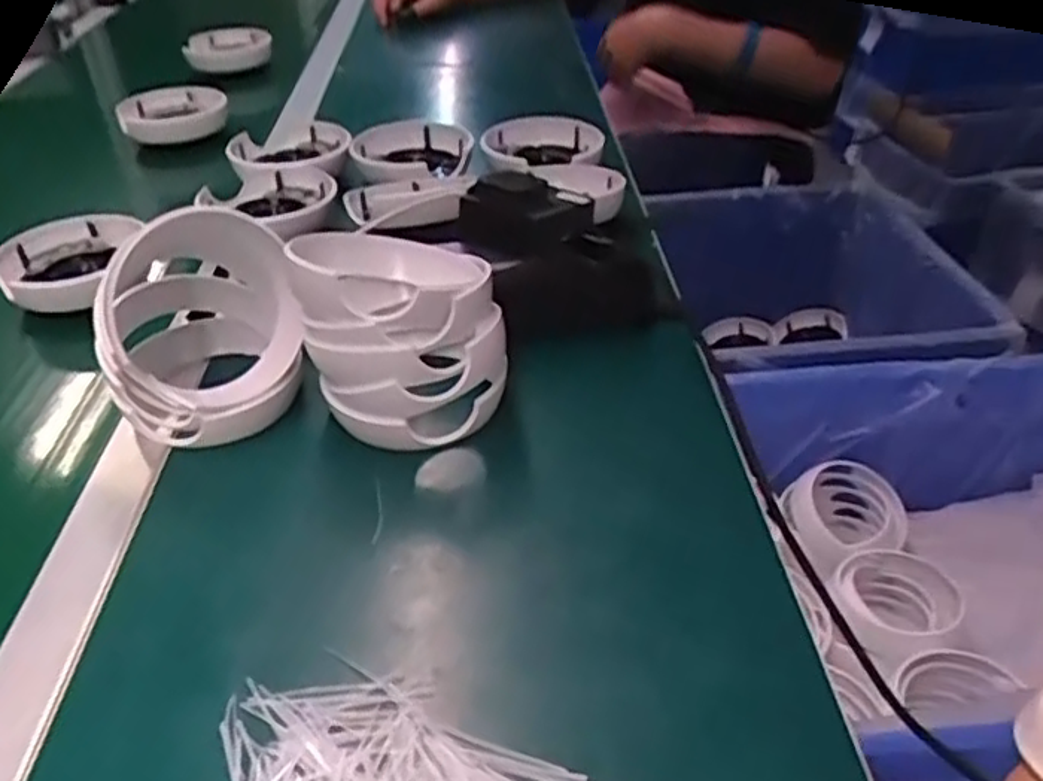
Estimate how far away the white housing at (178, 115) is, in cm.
97.0
